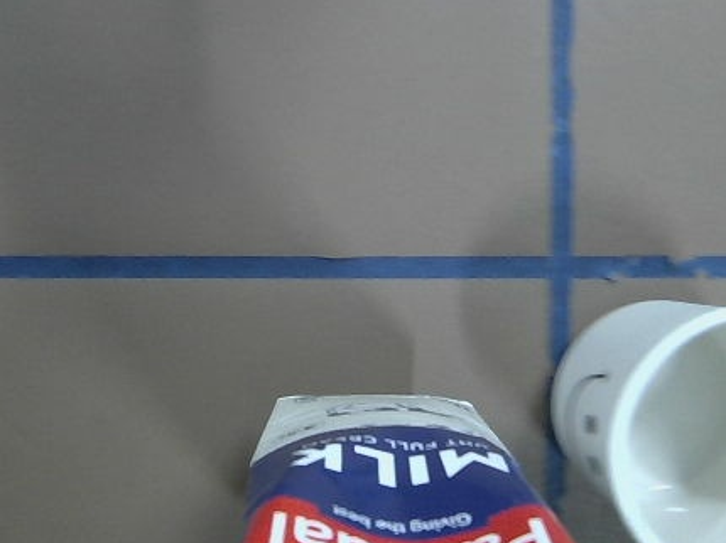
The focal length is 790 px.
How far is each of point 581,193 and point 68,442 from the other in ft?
0.809

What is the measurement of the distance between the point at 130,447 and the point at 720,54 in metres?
0.306

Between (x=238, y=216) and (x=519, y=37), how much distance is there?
143 millimetres

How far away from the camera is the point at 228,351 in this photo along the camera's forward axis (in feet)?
1.108

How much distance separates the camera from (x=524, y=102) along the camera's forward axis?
0.341m

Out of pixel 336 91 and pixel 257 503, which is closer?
pixel 257 503

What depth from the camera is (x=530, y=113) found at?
0.341m

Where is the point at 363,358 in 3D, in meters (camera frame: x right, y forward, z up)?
(0.000, 0.340, -0.038)

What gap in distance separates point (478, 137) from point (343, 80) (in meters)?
0.063

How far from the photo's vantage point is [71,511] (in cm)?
33.7

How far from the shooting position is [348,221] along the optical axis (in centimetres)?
33.9

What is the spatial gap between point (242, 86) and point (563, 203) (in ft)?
0.482

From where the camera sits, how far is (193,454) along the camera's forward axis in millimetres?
338

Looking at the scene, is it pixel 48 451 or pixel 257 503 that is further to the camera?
pixel 48 451

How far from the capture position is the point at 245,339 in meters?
0.338

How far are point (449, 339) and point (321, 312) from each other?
2.24 inches

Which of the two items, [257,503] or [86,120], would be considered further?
[86,120]

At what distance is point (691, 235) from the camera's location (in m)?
0.345

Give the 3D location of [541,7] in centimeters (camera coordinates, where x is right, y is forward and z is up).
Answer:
(7.6, 34.0, 11.4)

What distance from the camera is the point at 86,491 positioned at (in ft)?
1.104

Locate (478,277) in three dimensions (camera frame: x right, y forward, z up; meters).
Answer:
(0.050, 0.342, -0.003)
